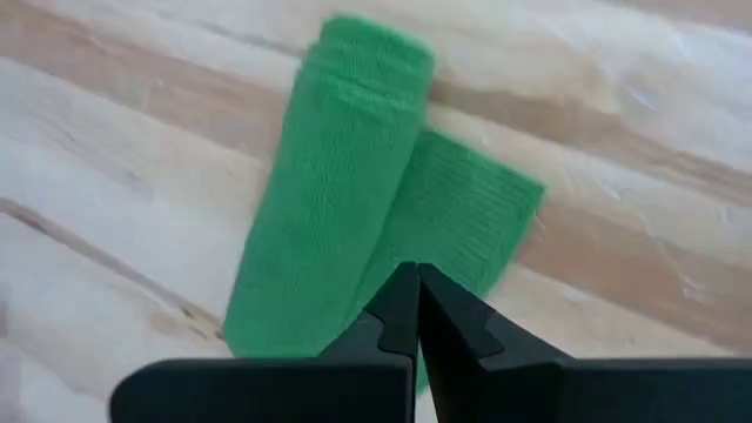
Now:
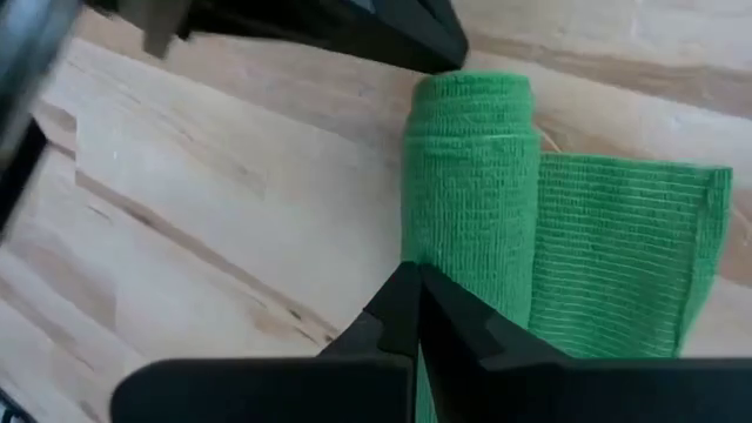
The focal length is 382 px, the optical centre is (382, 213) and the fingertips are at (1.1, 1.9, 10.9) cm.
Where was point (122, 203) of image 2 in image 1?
[9, 209]
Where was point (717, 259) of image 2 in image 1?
[512, 253]
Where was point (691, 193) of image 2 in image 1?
[514, 198]
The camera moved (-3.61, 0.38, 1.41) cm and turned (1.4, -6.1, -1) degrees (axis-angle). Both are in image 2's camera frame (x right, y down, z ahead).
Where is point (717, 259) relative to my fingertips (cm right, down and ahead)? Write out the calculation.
In image 1: (512, 253)
Lens distortion: small
Corrected for the turn = (512, 253) rotated by (-1.4, 6.1, 1) degrees = (559, 267)
Shift in x = 559 - 717 = -158 px
Pixels from centre = 559 - 382 = 177 px
Depth = (focal length · move right - pixels from centre · move ahead) / shift = (382 · (-3.61) - 177 · 1.41) / (-158) = (-1379.02 - 249.57) / (-158) = -1628.59 / (-158) = 10.3 cm
Right of the camera = (x - centre x) · depth / focal length = (717 - 382) · 10.3 / 382 = 9.0 cm
Down from the camera = (y - centre y) · depth / focal length = (259 - 213) · 10.3 / 382 = 1.2 cm
From the fingertips = (right, down, depth) - fingertips = (9.0, 1.2, 10.3) - (1.1, 1.9, 10.9) = (7.9, -0.7, -0.6) cm
Between the fingers? no
